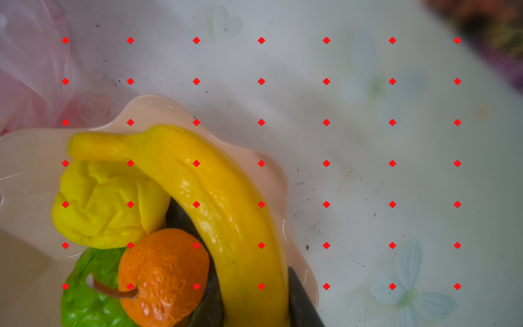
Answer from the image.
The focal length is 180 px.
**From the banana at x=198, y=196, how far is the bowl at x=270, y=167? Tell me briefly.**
Best guess: 76 millimeters.

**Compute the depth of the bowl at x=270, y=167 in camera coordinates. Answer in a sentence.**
The camera is 137 millimeters from the bowl at x=270, y=167.

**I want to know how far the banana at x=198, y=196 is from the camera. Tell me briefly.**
69 millimeters.

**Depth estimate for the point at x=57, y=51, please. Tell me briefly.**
181 millimeters from the camera.

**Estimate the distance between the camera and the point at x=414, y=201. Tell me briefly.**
Estimated at 224 millimeters.

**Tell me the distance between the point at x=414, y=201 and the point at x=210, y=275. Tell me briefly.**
Looks like 246 millimeters.

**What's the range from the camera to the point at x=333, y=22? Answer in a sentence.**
I'd say 213 millimeters.

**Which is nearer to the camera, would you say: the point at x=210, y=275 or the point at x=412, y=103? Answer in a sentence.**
The point at x=210, y=275 is in front.

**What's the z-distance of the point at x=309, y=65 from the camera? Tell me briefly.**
209 millimeters.

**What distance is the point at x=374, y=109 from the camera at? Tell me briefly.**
Looks like 218 millimeters.

